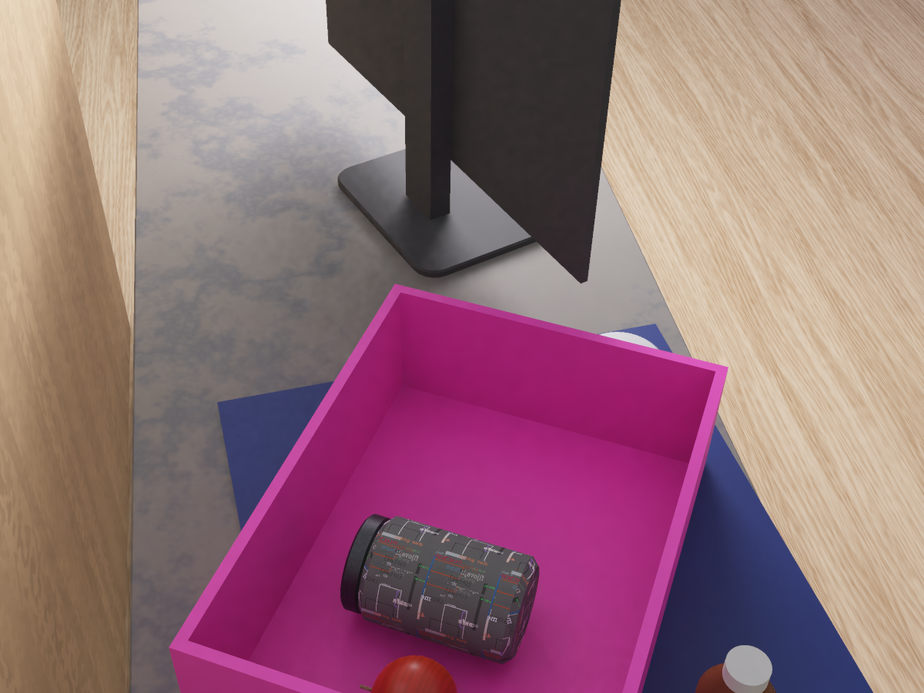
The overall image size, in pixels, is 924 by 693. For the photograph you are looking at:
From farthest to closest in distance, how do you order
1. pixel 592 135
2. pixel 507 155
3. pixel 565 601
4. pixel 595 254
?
pixel 595 254
pixel 507 155
pixel 592 135
pixel 565 601

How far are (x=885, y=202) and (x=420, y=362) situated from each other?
2.04 m

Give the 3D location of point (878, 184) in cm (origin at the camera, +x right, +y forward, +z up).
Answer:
(99.8, 288.3, 38.9)

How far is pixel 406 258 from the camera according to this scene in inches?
50.54

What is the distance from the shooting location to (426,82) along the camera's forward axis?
4.000ft

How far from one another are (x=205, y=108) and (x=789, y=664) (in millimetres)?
975

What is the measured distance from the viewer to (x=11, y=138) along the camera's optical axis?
147.0 cm

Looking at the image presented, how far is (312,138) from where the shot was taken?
4.785ft

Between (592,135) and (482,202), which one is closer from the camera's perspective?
(592,135)

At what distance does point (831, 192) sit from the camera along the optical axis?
2.86 m

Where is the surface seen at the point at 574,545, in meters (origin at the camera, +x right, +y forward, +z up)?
(0.095, 1.010, -0.167)

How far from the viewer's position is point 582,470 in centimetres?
107.2

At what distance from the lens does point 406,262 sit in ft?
4.23

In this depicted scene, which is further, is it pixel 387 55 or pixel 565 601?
pixel 387 55

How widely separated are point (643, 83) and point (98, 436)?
6.188ft

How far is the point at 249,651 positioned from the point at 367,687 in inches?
4.28

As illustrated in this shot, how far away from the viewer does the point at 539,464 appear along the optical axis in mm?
1075

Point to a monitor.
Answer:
(486, 118)
